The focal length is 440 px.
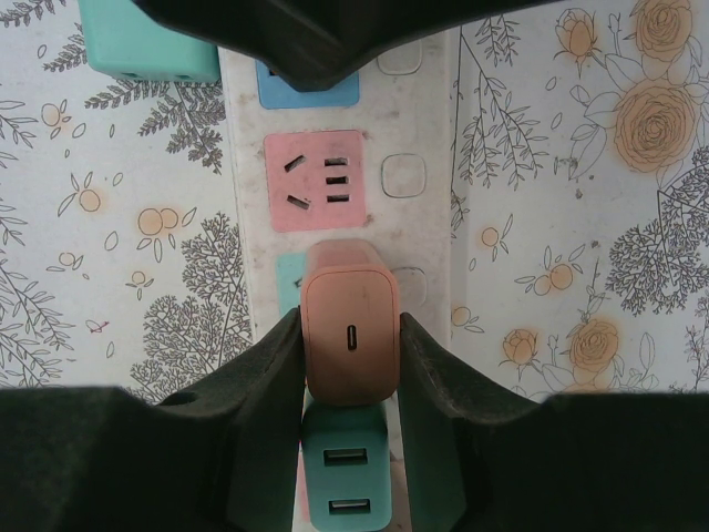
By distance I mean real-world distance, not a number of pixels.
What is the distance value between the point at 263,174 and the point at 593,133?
0.480ft

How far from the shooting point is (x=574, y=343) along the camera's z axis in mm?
216

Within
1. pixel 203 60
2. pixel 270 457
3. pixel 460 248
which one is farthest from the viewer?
pixel 460 248

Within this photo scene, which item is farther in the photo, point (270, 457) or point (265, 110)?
point (265, 110)

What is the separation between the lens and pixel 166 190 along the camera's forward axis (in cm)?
17.6

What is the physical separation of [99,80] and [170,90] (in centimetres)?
2.6

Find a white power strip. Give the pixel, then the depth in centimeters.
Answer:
(421, 133), 15.4 centimeters

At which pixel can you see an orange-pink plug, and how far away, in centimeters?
(351, 338), 12.5 centimeters

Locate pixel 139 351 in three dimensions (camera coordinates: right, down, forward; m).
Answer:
(-0.096, 0.039, 0.191)

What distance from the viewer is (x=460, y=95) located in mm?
182

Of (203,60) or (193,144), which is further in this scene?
(193,144)

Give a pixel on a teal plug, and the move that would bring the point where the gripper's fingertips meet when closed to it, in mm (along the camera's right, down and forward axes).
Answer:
(346, 471), offset (-1, 41, -22)

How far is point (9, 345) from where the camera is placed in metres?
0.183

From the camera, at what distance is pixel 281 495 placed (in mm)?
99

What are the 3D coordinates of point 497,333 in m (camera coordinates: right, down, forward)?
(0.068, 0.033, 0.210)

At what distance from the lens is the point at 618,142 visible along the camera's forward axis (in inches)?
7.67

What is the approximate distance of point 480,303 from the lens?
0.205m

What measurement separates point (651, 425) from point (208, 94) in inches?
6.99

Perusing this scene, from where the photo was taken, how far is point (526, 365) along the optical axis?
0.708 ft

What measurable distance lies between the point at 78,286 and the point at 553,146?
0.213 metres
